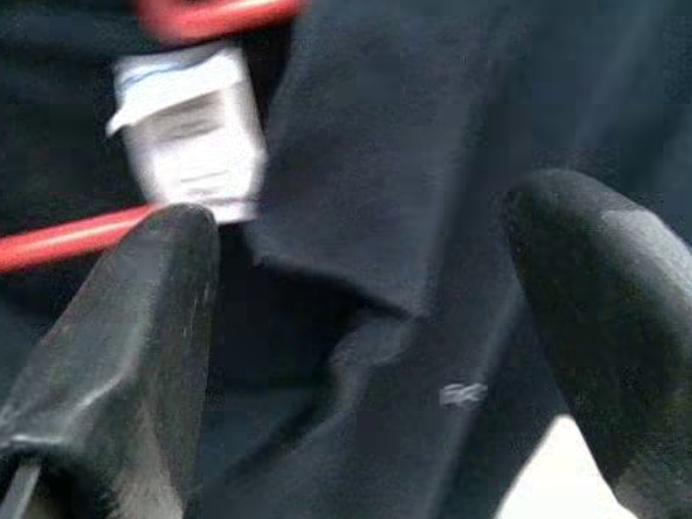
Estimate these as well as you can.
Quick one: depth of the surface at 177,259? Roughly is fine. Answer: It's 3 in away.
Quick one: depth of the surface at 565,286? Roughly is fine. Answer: It's 3 in away.
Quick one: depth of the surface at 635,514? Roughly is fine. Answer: It's 3 in away.
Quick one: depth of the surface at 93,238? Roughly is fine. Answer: It's 5 in away.
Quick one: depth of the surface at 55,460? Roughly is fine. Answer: It's 2 in away.
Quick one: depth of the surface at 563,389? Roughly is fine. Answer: It's 3 in away.
